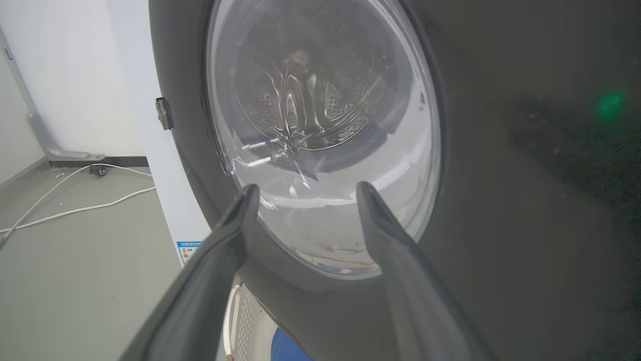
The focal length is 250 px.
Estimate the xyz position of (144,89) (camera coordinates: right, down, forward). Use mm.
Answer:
(-264, -129, 364)

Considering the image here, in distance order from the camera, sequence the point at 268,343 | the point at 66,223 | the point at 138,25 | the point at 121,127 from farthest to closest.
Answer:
the point at 121,127
the point at 66,223
the point at 268,343
the point at 138,25

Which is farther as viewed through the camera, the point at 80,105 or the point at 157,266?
the point at 80,105

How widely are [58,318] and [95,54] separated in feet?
2.658

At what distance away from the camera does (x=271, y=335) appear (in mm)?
514

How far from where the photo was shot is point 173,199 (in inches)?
18.84

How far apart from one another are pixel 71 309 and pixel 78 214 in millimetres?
394

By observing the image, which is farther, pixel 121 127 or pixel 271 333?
pixel 121 127

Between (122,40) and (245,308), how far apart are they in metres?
0.490

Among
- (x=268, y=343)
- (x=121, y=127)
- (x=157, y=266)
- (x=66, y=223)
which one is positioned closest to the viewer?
(x=268, y=343)

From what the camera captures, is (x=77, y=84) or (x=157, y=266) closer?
(x=157, y=266)

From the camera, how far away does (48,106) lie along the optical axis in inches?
33.71

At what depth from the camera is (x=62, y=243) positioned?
27.00 inches

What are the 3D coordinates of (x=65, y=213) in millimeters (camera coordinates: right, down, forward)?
(-850, 131, 786)

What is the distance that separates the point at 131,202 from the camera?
859 mm

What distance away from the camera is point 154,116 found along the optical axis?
1.266 feet

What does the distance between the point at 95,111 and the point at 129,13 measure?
2.756ft

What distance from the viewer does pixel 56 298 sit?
1.798ft

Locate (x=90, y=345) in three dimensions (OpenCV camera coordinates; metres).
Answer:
(-0.471, 0.353, 0.475)

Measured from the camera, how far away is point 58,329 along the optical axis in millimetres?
492

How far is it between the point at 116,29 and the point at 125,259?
1.988 ft

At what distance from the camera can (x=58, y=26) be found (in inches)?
28.85

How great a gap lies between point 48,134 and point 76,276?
67.7 cm
